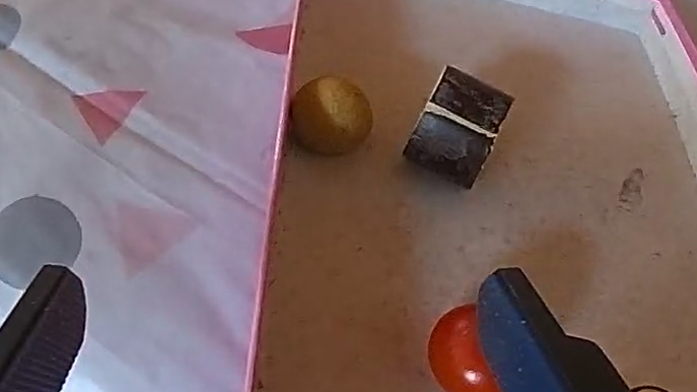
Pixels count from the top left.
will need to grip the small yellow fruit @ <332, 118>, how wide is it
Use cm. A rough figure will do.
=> The small yellow fruit @ <332, 118> is approximately 3 cm in width.
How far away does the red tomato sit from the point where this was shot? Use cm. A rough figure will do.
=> In camera coordinates, the red tomato has a depth of 15 cm.
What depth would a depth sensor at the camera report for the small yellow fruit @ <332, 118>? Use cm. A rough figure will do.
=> The small yellow fruit @ <332, 118> is at a depth of 19 cm.
